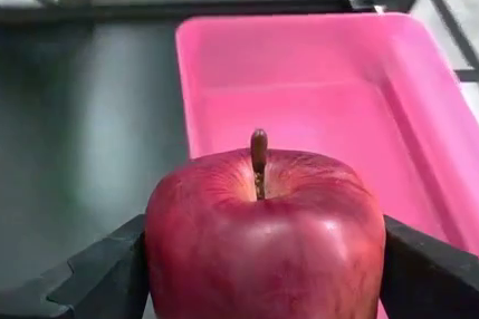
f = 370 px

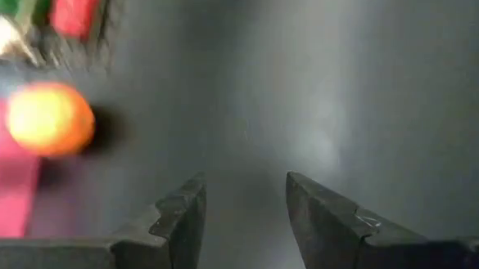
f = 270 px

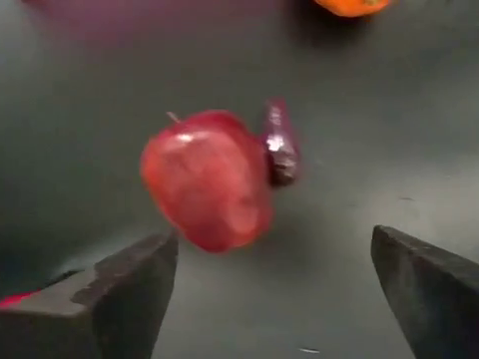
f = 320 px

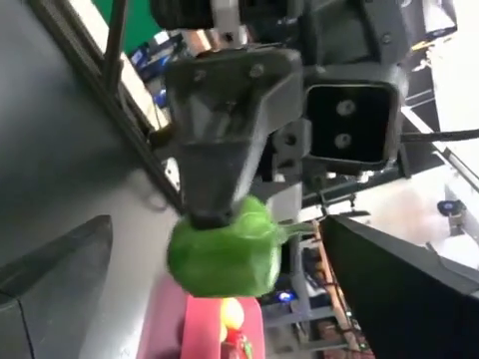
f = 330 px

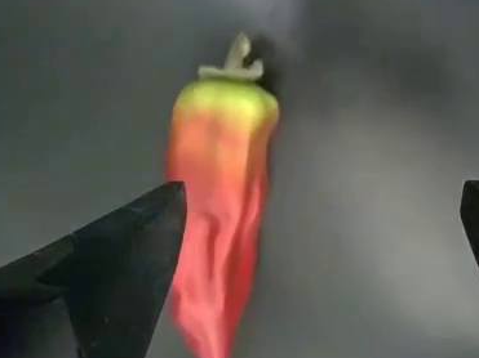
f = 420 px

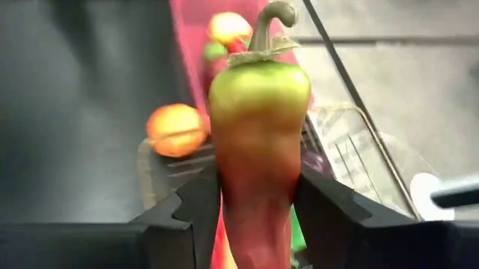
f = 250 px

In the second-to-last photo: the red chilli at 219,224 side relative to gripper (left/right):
Left
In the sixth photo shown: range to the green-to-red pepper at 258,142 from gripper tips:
28 millimetres
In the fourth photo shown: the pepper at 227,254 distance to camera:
92 millimetres
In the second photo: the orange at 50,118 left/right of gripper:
Left
